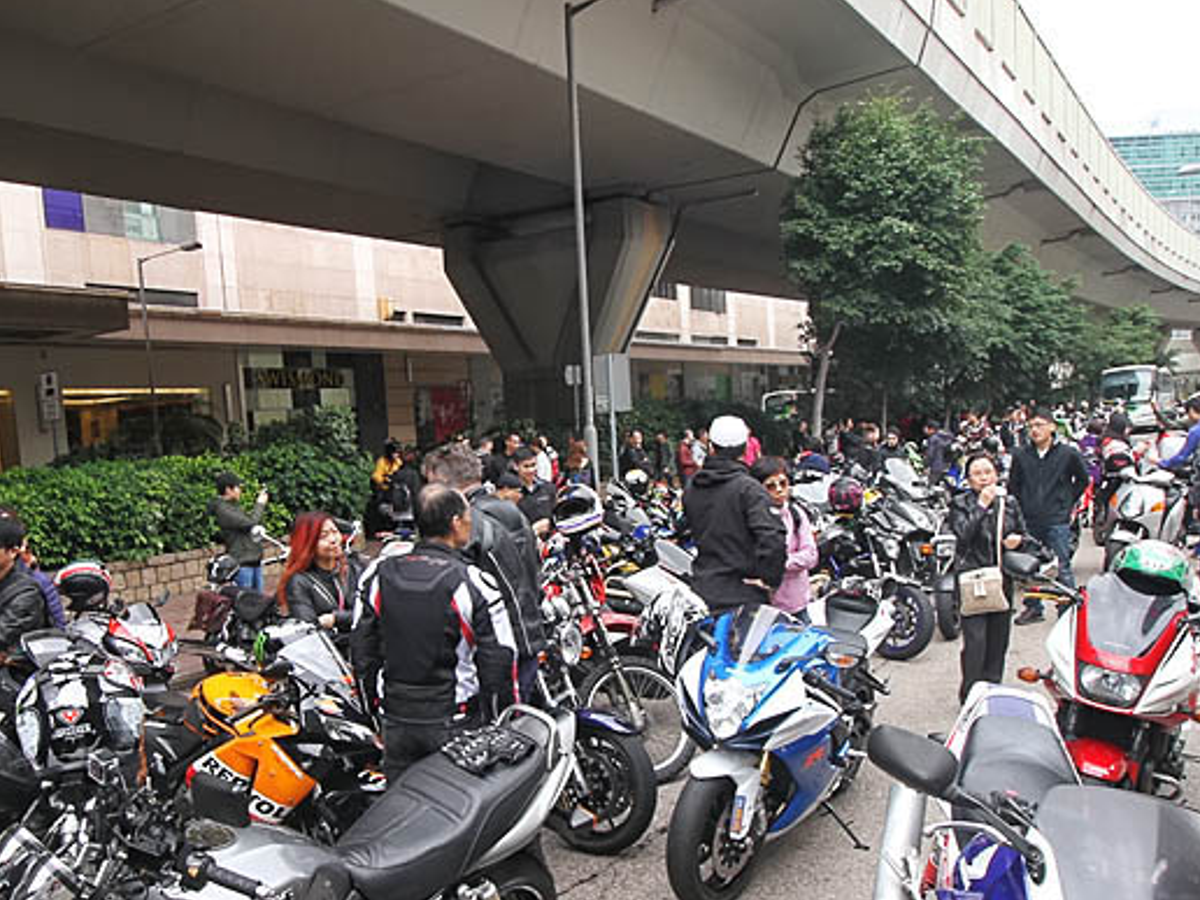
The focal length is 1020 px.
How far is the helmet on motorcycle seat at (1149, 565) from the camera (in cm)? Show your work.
Opposite edges: (1109, 566), (1189, 576)
Real span ≈ 32.5 cm
Span in the image = √((1189 − 1109)² + (576 − 566)²) = 81 px
Depth = focal length × real span ÷ span in the image = 1020 × 32.5 ÷ 81 = 409.3 cm
